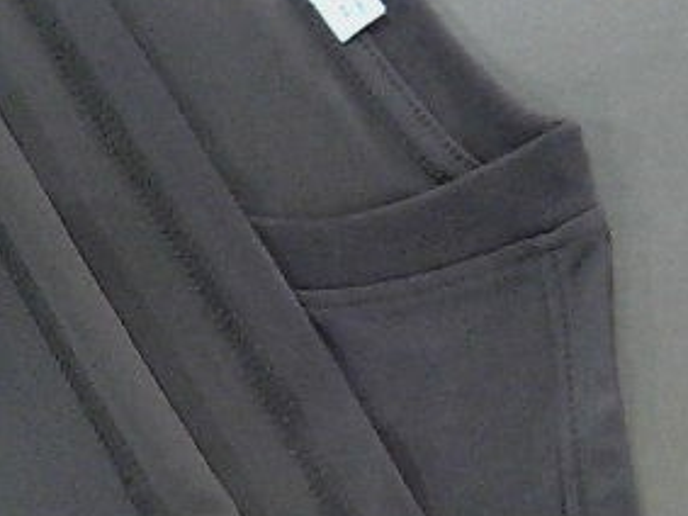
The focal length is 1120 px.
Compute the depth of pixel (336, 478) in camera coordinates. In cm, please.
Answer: 26.1 cm
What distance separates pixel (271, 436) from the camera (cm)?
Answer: 26.6 cm
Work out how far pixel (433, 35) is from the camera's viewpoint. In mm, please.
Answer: 258 mm
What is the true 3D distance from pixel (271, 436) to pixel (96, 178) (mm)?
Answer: 79 mm
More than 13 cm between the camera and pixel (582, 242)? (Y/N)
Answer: Y
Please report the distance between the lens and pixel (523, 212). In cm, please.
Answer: 24.8 cm
